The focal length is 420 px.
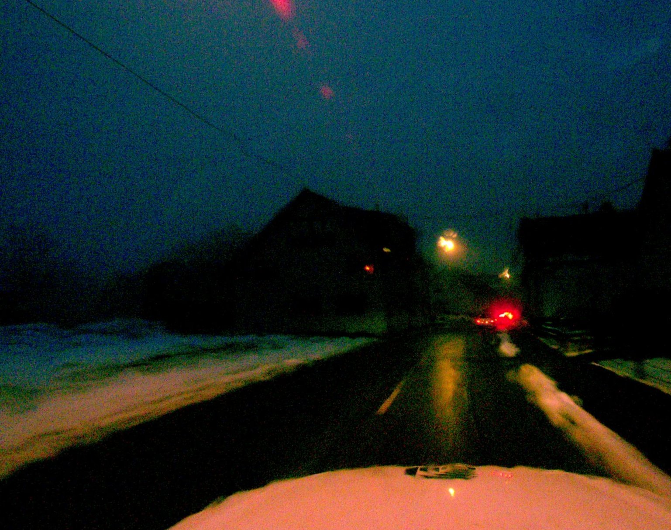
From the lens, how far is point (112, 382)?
27.1 feet

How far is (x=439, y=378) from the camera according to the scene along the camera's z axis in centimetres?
878

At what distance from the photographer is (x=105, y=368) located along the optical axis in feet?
29.6

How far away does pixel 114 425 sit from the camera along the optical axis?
20.2 ft

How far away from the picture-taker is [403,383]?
8478 mm

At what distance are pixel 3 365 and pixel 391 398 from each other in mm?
7440

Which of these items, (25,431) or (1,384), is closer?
(25,431)

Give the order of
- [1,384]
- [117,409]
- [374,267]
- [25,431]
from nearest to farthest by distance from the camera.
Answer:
[25,431], [117,409], [1,384], [374,267]

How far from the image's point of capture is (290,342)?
16.6 meters

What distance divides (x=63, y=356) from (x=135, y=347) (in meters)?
2.16

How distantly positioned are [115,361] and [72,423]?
13.1 feet

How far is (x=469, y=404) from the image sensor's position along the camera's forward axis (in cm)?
634

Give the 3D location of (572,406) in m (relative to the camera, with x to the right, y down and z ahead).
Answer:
(3.52, 2.06, 5.53)

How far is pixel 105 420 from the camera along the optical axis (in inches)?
244

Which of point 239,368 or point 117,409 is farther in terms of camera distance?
point 239,368

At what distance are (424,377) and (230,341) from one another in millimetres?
8581

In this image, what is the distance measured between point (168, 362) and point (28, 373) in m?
2.35

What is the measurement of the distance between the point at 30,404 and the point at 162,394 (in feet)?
5.16

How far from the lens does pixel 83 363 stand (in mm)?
9628

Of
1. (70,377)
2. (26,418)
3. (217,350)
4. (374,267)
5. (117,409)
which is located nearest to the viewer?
(26,418)

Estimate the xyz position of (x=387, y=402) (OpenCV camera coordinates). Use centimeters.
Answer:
(91, 224, 686)

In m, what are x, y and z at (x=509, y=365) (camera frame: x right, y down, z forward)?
(4.76, 2.65, 10.56)

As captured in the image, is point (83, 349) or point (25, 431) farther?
point (83, 349)
